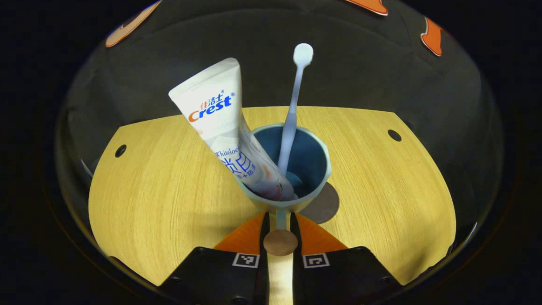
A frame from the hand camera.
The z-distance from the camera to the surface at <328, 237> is 8.6 cm.
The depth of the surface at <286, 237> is 9.1 cm.
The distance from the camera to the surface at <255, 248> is 7.6 cm.
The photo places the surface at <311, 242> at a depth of 8.1 cm.
